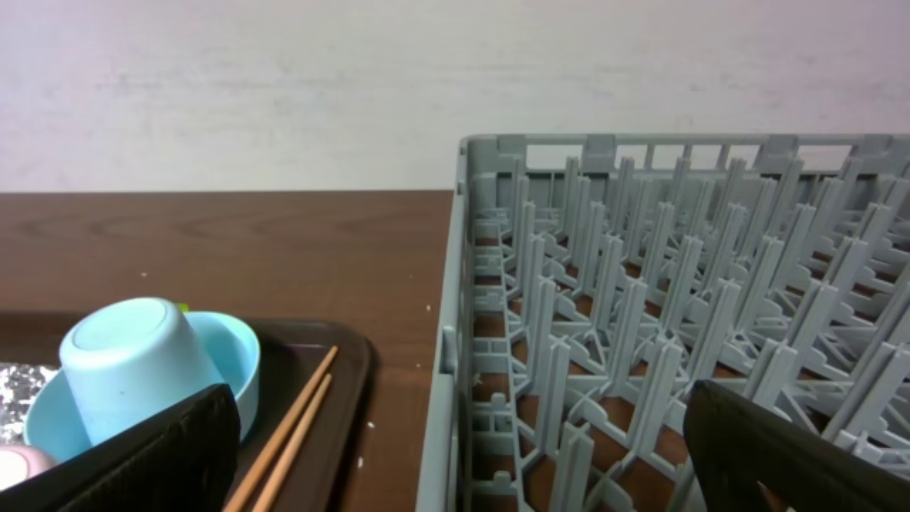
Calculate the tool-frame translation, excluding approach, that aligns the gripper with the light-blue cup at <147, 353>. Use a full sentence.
The sideways and vertical offset from the gripper's axis to the light-blue cup at <147, 353> is 155 mm left and 72 mm down.

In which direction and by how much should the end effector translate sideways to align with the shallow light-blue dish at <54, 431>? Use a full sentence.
The lateral offset of the shallow light-blue dish from the gripper fingertips is 217 mm left.

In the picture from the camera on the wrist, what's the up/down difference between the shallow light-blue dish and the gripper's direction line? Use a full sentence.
In the end effector frame, the vertical misalignment between the approach axis and the shallow light-blue dish is 121 mm down.

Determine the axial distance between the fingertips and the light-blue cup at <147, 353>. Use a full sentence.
Along where the gripper points, the separation between its tips and the light-blue cup at <147, 353> is 118 mm.

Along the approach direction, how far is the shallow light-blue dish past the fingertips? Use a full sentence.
Moving straight along its axis, the tool tip reaches the level of the shallow light-blue dish after 114 mm.

